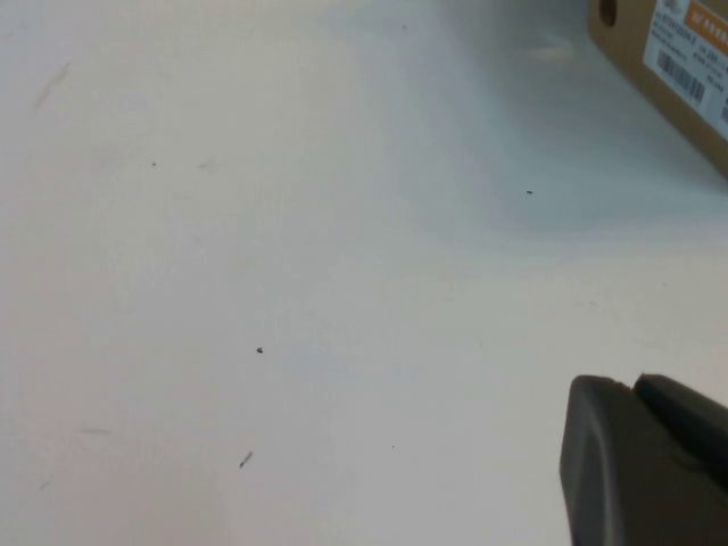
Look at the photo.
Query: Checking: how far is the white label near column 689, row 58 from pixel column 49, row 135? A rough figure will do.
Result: approx. 36 centimetres
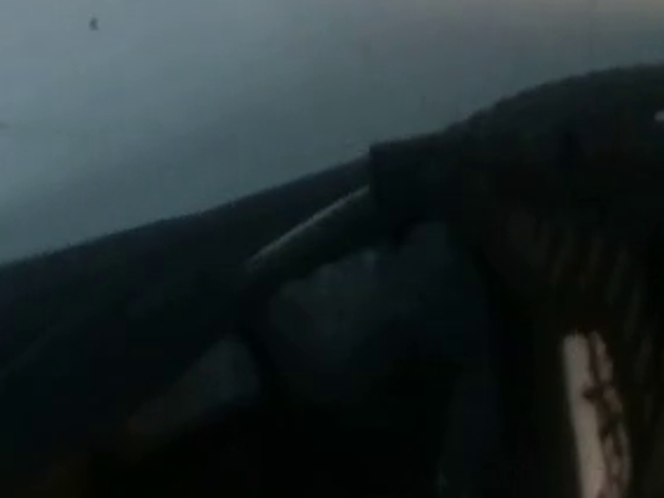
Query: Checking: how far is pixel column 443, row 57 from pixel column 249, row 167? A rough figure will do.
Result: approx. 5 centimetres
